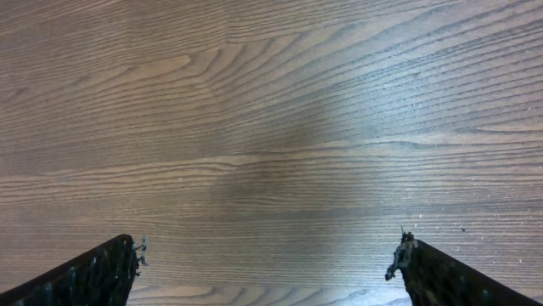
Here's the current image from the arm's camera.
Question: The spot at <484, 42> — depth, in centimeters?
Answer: 25.7

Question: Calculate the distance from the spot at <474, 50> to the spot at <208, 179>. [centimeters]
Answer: 30.7

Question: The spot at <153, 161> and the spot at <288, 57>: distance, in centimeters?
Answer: 20.7

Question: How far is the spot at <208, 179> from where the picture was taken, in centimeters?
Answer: 33.2

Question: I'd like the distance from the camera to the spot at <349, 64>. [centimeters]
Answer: 28.5

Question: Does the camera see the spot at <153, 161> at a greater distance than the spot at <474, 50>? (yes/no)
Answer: yes

